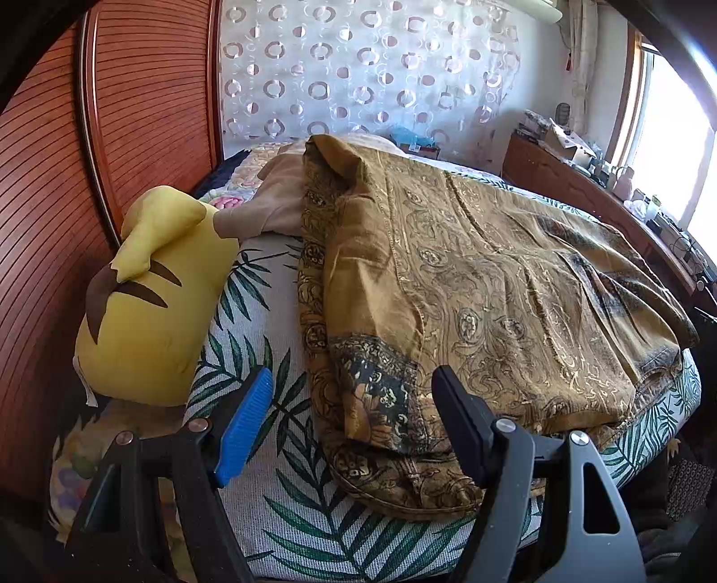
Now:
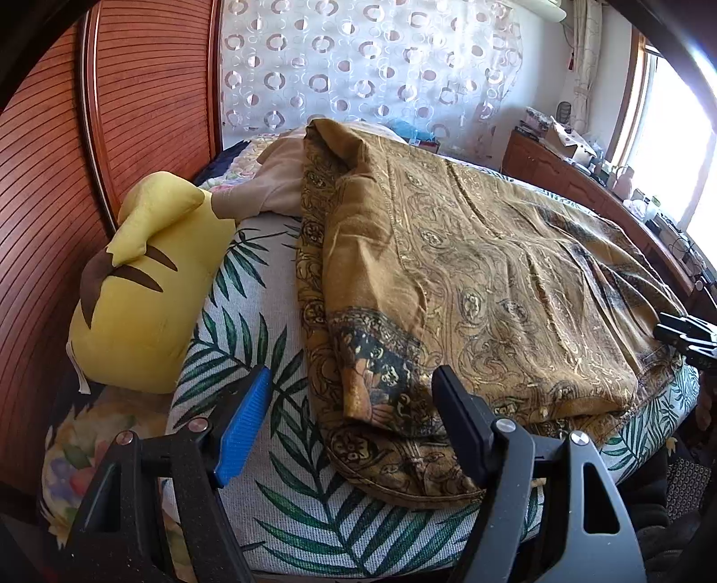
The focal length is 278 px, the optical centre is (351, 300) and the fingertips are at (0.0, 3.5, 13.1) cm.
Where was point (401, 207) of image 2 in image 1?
[400, 227]
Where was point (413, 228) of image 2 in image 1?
[411, 248]
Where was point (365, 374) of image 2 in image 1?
[364, 398]
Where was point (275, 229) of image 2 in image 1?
[277, 249]
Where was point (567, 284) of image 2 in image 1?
[565, 296]
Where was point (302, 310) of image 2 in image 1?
[304, 334]
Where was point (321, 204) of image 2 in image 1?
[322, 225]
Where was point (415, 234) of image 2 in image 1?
[413, 253]
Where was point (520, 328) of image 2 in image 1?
[516, 344]
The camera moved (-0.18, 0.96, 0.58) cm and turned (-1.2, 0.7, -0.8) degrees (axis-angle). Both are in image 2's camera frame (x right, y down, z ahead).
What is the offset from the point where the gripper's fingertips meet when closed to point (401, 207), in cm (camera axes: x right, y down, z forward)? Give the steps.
Match in image 1: (400, 227)
Lens distortion: too large to triangulate
Estimated depth ~ 17.6 cm
Right of the camera ~ 3.3 cm
Down from the camera ~ -6.2 cm
From the fingertips = (right, down, depth) - fingertips = (3.3, -6.2, 17.6) - (0.0, 3.5, 13.1) = (3.3, -9.7, 4.5) cm
Between the fingers? no
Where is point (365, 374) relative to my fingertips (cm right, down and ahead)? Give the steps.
Match in image 1: (364, 398)
Lens distortion: too large to triangulate
Estimated depth ~ 10.6 cm
Right of the camera = (x - centre x) * depth / focal length = (365 - 351) * 10.6 / 278 = 0.5 cm
Down from the camera = (y - centre y) * depth / focal length = (374 - 300) * 10.6 / 278 = 2.8 cm
From the fingertips = (right, down, depth) - fingertips = (0.5, 2.8, 10.6) - (0.0, 3.5, 13.1) = (0.5, -0.7, -2.5) cm
Between the fingers? maybe
